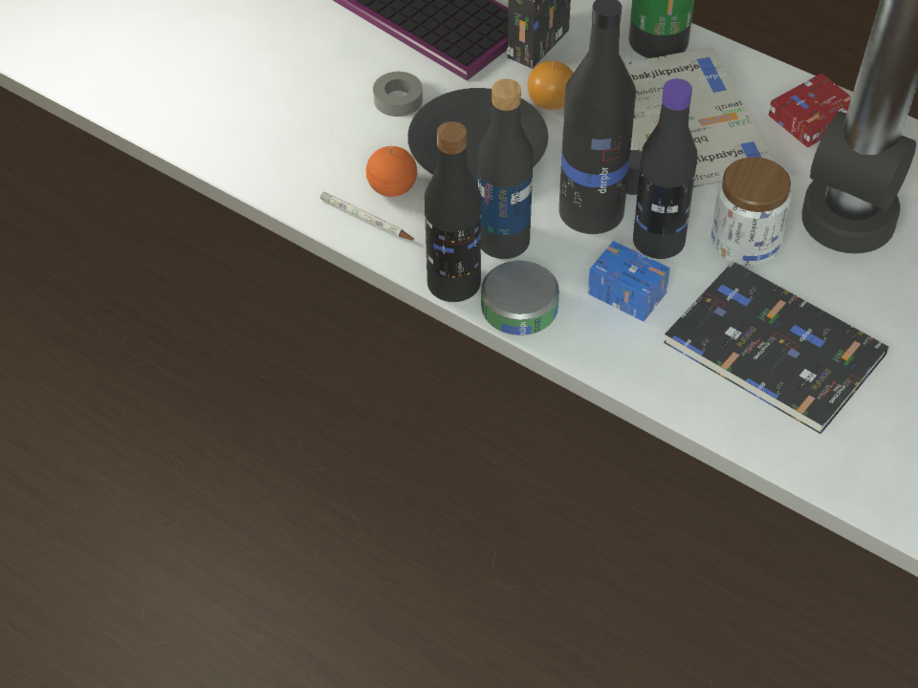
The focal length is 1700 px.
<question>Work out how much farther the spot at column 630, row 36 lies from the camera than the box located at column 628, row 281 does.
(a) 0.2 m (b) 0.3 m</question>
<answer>b</answer>
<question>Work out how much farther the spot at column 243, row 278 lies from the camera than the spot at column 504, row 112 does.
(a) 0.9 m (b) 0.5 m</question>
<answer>a</answer>
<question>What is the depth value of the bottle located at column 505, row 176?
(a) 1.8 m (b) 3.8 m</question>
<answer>a</answer>
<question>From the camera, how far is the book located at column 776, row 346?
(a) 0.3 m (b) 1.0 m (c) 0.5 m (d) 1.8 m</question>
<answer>d</answer>
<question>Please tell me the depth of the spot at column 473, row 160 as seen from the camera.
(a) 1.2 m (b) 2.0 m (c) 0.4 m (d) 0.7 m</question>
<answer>b</answer>
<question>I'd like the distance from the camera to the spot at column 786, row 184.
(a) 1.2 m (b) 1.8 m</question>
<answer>b</answer>
